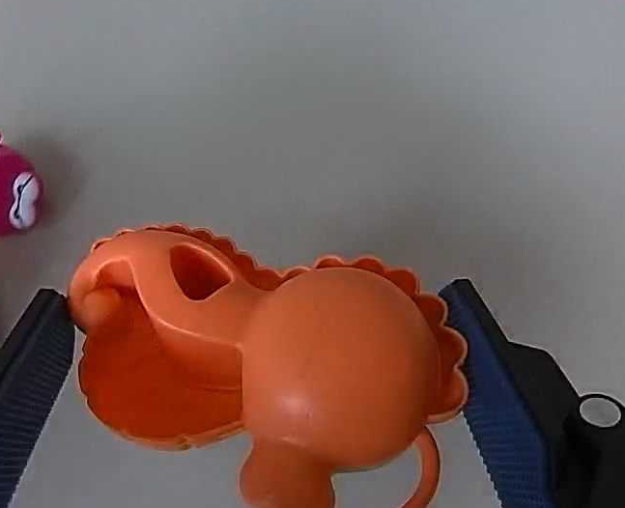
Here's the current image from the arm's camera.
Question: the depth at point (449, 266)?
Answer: About 20.4 cm.

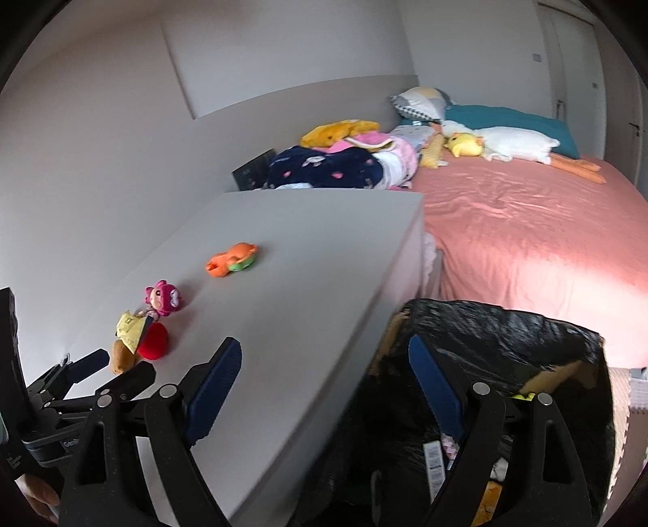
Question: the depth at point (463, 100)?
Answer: About 183.8 cm.

